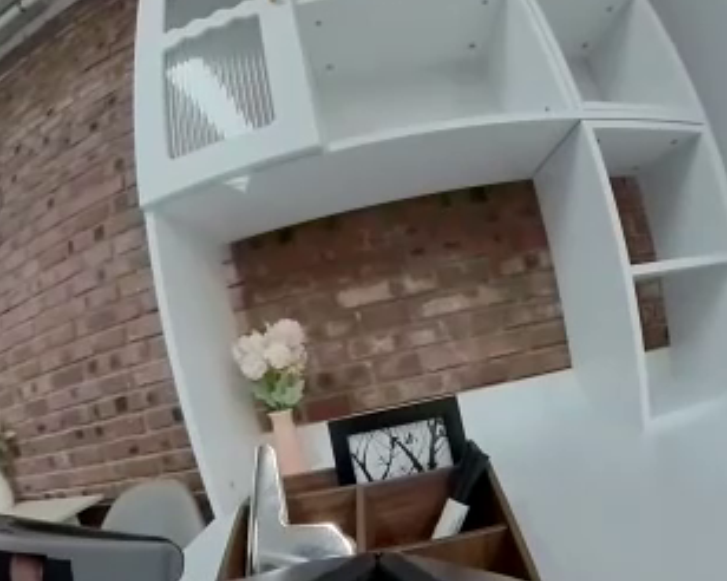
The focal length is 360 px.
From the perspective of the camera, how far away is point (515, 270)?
31.28 inches

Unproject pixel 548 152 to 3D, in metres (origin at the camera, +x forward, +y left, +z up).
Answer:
(0.635, -0.342, 0.274)

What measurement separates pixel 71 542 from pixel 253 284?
0.751 meters

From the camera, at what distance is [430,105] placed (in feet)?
2.612

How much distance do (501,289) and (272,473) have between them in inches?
27.22

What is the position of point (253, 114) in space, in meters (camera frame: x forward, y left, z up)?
(0.542, 0.167, 0.276)

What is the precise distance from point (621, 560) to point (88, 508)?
1266mm

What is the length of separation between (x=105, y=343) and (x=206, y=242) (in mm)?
462

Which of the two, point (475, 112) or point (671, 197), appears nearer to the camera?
point (671, 197)

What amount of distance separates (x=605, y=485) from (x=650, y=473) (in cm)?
6.4

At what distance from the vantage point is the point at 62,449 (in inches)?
32.51

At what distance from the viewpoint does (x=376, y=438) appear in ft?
0.909

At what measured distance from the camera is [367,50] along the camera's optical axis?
2.422 ft

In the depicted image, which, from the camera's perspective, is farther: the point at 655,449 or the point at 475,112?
the point at 475,112

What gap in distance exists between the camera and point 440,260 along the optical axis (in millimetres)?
811

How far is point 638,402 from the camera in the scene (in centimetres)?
45.6

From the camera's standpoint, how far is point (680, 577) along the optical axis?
0.514 feet

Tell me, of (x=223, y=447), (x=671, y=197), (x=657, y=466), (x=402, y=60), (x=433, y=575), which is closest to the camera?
(x=433, y=575)

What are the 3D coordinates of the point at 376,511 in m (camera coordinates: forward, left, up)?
(0.223, -0.008, -0.157)

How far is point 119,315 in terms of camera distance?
2.813ft

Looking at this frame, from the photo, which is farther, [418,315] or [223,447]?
[418,315]

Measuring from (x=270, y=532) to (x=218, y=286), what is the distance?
0.598m

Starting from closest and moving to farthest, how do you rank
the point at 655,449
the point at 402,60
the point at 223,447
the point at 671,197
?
the point at 655,449
the point at 223,447
the point at 671,197
the point at 402,60
